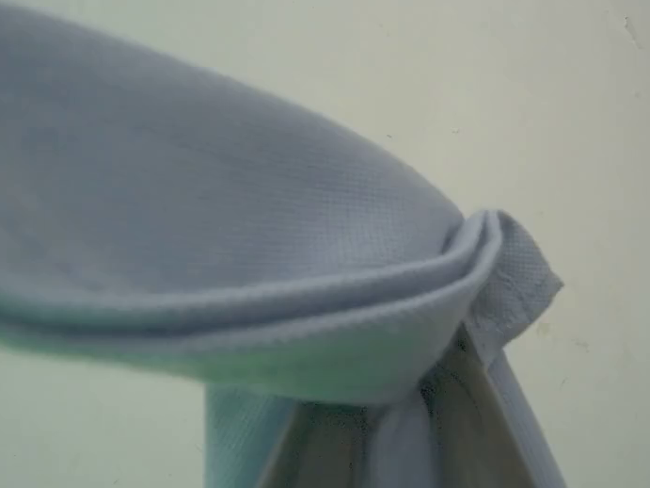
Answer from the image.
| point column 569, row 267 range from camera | 0.456 m |
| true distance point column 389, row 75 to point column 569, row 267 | 0.279 m |
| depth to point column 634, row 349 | 0.448 m |
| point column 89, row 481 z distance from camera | 0.462 m |
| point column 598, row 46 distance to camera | 0.470 m |
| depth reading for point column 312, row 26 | 0.508 m |
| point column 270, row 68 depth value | 0.497 m |
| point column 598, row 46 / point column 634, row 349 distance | 0.338 m |
